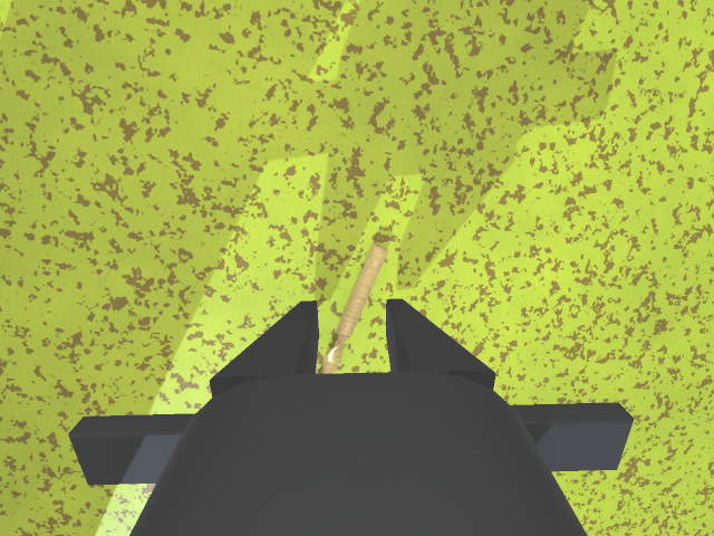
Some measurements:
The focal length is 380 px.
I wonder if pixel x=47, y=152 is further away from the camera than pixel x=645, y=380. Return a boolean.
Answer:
False
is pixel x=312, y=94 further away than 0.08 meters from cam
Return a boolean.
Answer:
True
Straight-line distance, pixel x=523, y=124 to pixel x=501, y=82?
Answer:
0.017 meters.
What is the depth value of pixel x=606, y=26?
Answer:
0.137 meters.
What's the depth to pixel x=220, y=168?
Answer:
0.132 meters.
